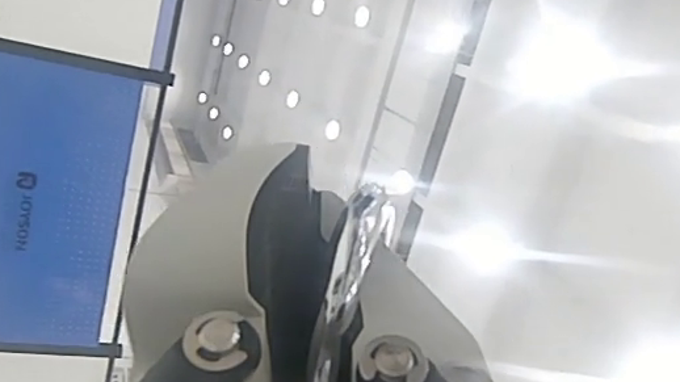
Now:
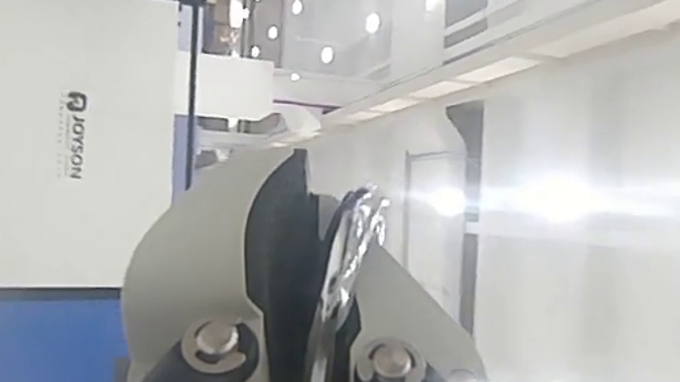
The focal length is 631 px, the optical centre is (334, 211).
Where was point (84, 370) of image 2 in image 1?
[51, 136]
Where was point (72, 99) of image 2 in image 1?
out of view
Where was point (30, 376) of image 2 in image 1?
out of view
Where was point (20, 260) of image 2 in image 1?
out of view
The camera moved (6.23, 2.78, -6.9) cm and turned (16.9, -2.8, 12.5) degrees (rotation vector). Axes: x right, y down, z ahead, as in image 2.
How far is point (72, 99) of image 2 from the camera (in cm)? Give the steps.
In image 1: out of view, so can't triangulate
Depth by eye ≈ 293.6 cm
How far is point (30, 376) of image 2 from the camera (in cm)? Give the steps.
In image 1: out of view, so can't triangulate
Depth by eye ≈ 297.3 cm
